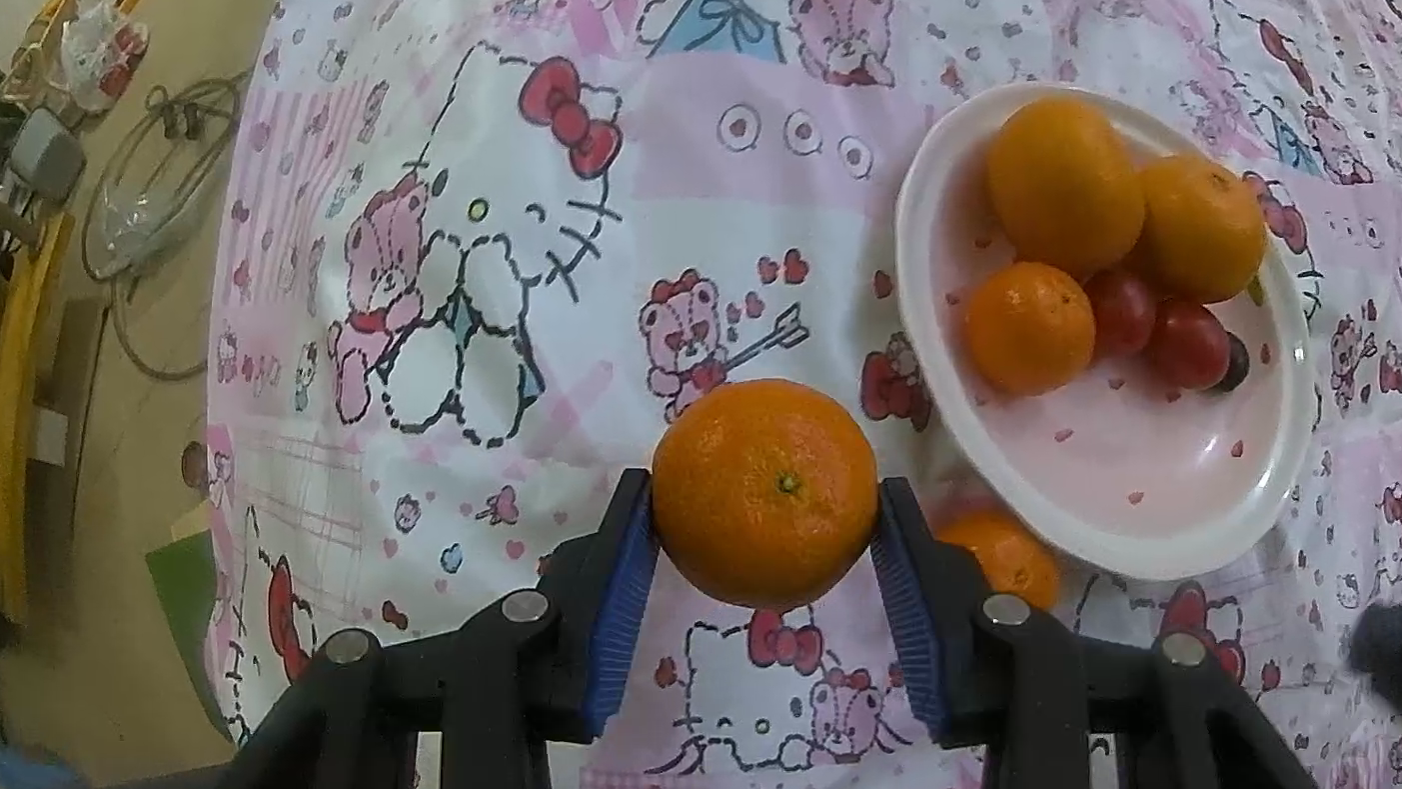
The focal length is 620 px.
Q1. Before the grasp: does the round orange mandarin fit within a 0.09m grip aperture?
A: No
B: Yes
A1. B: Yes

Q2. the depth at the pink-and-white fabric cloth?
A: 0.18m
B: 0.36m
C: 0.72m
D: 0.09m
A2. A: 0.18m

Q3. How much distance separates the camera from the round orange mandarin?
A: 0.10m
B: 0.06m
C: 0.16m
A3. A: 0.10m

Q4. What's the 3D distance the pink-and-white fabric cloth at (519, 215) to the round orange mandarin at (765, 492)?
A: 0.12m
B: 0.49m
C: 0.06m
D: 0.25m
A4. A: 0.12m

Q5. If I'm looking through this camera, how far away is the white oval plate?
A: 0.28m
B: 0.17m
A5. B: 0.17m

